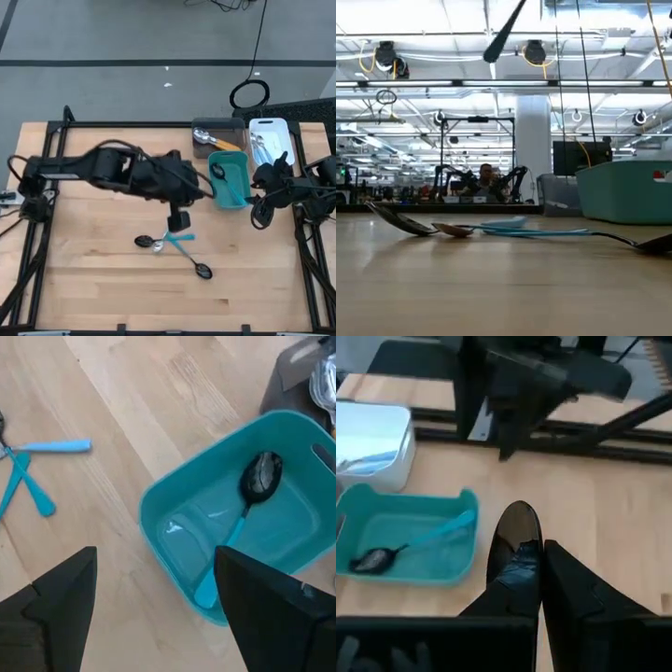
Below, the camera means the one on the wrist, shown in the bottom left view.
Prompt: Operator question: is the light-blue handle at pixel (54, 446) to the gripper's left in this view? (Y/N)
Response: Y

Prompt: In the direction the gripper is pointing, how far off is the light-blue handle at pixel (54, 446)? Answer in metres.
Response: 0.304 m

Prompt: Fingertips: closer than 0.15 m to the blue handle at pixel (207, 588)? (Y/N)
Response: N

